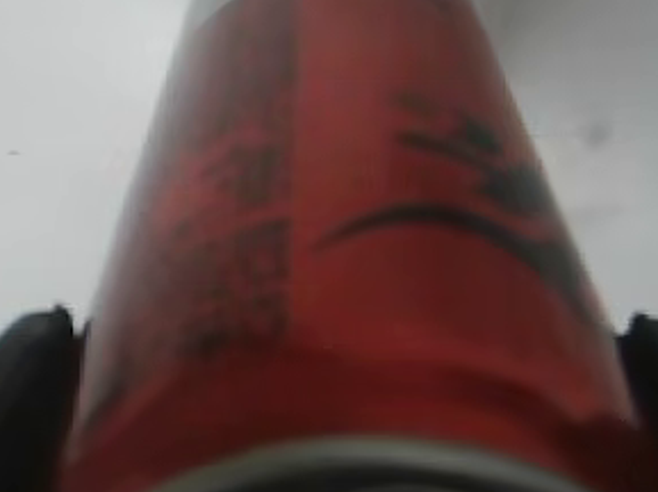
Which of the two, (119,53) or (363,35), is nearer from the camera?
(363,35)

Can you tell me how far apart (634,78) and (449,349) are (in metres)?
0.141

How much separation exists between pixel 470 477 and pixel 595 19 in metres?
0.142

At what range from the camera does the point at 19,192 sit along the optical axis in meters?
0.225

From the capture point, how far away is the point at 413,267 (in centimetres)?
8.7

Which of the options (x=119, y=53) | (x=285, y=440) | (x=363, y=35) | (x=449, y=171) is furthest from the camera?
(x=119, y=53)

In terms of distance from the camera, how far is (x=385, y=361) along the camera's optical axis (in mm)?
79

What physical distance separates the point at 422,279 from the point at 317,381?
0.043 feet

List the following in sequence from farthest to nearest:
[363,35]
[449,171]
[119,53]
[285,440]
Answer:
[119,53] → [363,35] → [449,171] → [285,440]

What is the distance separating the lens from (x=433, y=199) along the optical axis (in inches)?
3.81

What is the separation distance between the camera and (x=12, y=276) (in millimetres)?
235

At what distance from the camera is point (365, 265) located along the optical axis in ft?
0.285

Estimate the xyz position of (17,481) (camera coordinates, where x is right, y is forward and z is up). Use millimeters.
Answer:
(-27, 99, -20)

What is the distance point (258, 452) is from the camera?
0.077 m

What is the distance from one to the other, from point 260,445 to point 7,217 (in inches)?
6.44

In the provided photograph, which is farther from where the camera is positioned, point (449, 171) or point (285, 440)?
point (449, 171)

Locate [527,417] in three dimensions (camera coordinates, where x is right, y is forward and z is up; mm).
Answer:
(14, 80, -12)

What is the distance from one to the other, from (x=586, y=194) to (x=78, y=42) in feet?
0.337

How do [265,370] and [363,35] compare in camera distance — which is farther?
[363,35]

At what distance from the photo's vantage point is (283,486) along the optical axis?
7.7 centimetres

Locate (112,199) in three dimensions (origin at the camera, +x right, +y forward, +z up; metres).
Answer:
(-0.043, 0.225, 0.009)

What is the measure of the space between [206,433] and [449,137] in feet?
0.141

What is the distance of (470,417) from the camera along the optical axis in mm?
78
